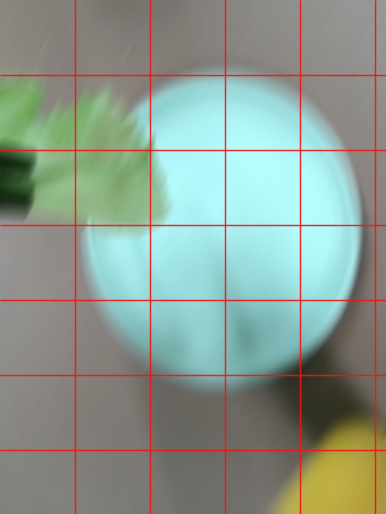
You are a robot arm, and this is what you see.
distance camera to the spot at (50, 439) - 47.7 cm
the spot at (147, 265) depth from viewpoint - 41.1 cm
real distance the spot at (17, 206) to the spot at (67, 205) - 1.6 cm
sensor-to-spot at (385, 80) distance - 33.0 cm
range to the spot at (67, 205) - 16.2 cm
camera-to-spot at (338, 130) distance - 34.6 cm
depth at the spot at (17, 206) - 14.9 cm
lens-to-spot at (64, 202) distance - 16.0 cm
